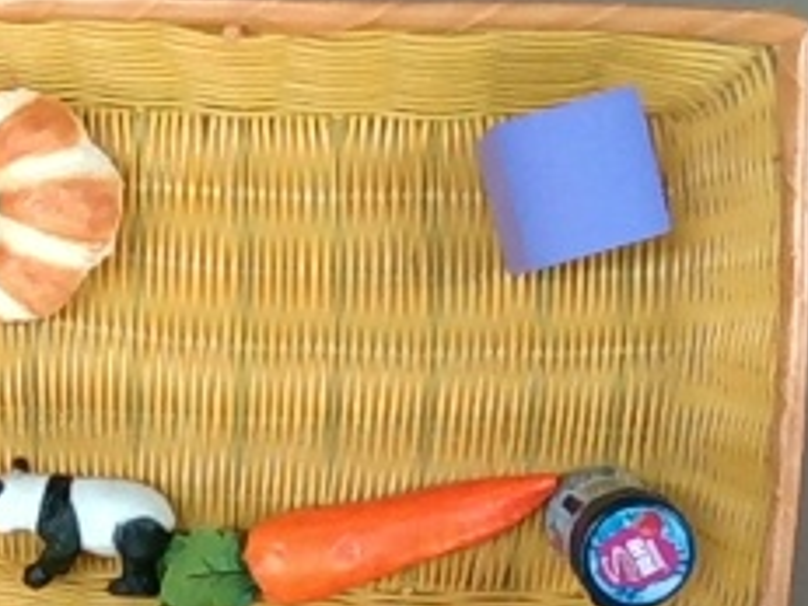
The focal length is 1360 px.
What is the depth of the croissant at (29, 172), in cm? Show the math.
Actual span ≈ 9.8 cm
Endpoints: (22, 322), (33, 91)
Span in the image = √((33 - 22)² + (322 - 91)²) = 231 px
Depth = focal length × actual span / span in the image = 1360 × 9.8 / 231 = 57.7 cm
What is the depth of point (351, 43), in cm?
55.8
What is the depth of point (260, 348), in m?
0.63
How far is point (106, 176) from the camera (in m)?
0.58
